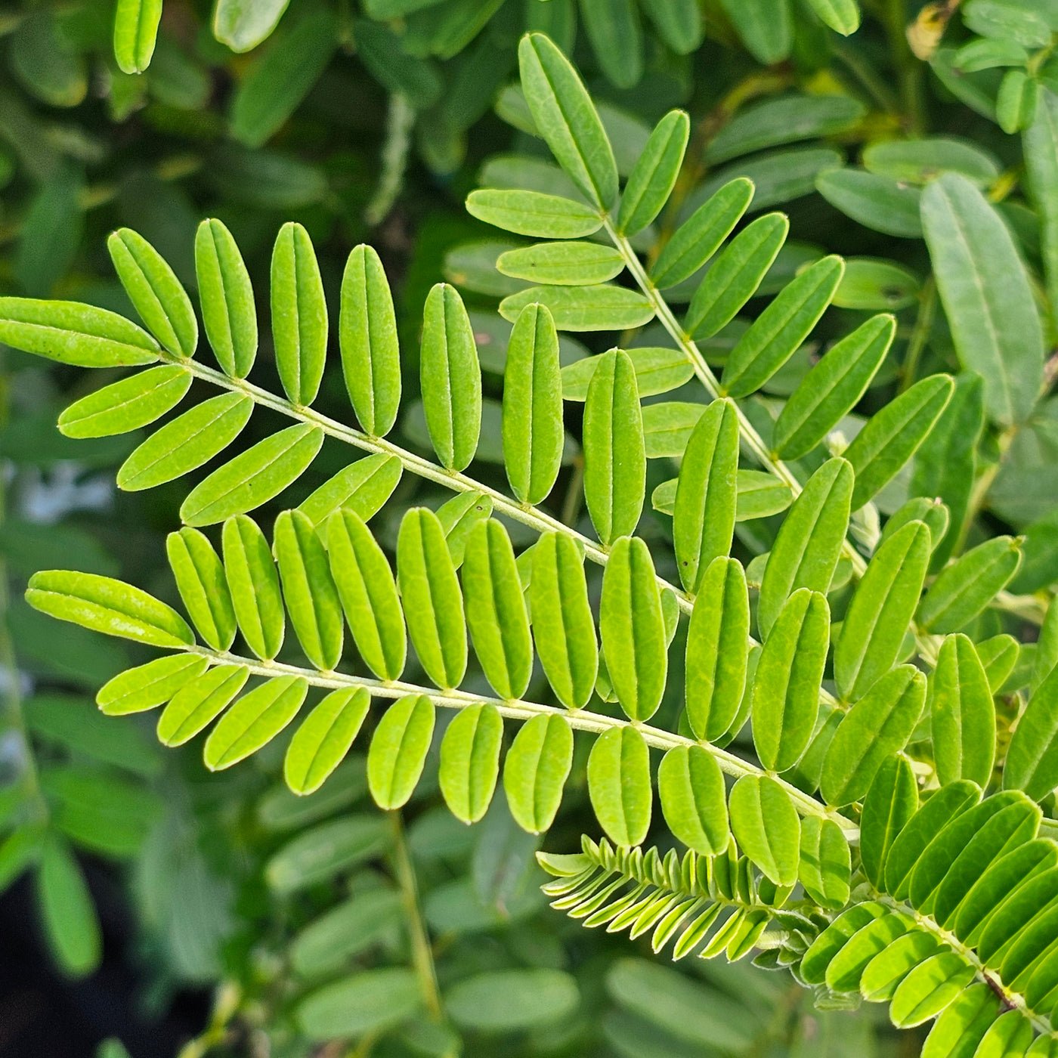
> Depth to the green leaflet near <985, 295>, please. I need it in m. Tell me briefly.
From the lens, the green leaflet near <985, 295> is about 0.179 m away.
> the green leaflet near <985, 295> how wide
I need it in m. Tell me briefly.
A grasp on the green leaflet near <985, 295> requires a jaw opening of about 0.010 m.
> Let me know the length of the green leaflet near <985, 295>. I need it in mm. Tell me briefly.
The overall length of the green leaflet near <985, 295> works out to 30 mm.
